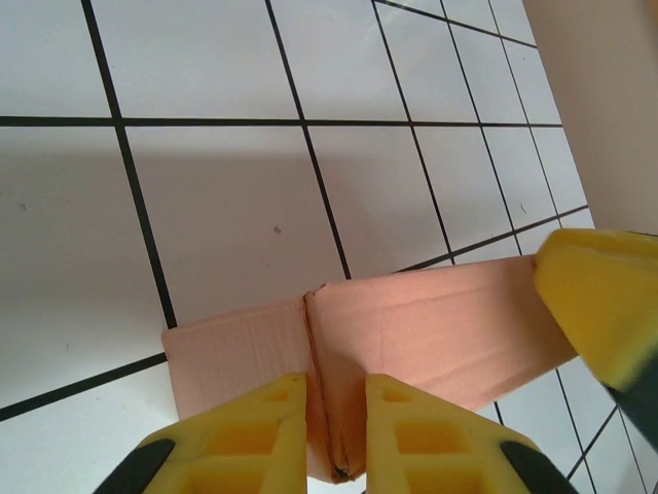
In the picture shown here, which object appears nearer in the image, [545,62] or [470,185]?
[470,185]

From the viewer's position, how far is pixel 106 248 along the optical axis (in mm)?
159

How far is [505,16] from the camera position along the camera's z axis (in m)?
0.447

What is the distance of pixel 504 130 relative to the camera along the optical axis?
0.387 meters

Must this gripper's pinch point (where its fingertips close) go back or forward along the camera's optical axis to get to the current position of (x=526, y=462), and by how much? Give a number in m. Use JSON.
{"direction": "back", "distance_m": 0.035}

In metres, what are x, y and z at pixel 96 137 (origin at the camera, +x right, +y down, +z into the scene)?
(-0.095, -0.046, 0.165)

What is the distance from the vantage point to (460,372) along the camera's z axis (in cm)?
11.0

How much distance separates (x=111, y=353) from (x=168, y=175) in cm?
7.8

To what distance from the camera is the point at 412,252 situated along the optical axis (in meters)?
0.268

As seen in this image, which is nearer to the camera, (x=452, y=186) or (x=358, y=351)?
(x=358, y=351)

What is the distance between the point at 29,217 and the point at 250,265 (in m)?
0.089

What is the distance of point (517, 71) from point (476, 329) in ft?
1.369

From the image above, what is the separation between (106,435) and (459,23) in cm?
41.6

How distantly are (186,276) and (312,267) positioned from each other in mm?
67

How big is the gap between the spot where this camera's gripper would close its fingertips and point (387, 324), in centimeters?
2.2

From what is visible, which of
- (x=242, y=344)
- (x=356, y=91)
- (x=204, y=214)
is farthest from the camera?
(x=356, y=91)

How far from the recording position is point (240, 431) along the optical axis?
0.072 m

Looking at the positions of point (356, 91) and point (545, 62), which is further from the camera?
point (545, 62)

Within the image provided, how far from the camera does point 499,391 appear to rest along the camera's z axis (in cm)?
11.9

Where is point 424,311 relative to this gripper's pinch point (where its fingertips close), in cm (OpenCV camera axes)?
(2.5, -1.8, 1.5)

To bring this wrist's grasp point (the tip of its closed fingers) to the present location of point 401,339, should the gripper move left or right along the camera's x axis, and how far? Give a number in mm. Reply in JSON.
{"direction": "right", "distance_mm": 17}

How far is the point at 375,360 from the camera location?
0.095 meters

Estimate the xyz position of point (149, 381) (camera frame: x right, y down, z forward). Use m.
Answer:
(-0.069, 0.052, 0.158)

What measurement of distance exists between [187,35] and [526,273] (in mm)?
190

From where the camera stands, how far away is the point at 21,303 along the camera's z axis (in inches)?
5.48

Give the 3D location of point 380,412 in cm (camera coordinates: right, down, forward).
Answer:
(1.0, 3.0, 7.4)

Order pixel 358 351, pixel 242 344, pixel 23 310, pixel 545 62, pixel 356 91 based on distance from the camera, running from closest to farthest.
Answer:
pixel 358 351, pixel 242 344, pixel 23 310, pixel 356 91, pixel 545 62
